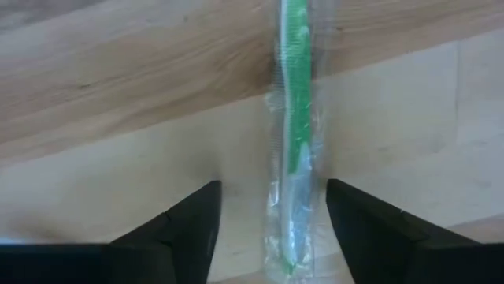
[request] Say the move that gets the fingers lined up with the green toothbrush seen at (295, 118). No need to be exact.
[reply] right: 1 cm; up: 3 cm
